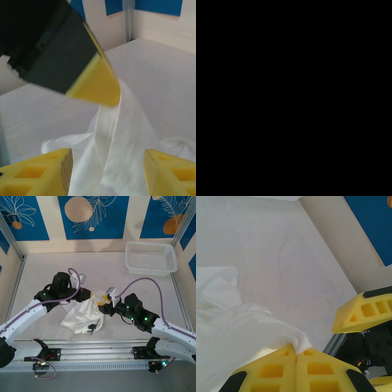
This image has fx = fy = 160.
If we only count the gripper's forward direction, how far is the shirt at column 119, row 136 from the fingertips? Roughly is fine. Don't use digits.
Thirty-two millimetres.
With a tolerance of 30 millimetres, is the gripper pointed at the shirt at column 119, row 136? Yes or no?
Yes.
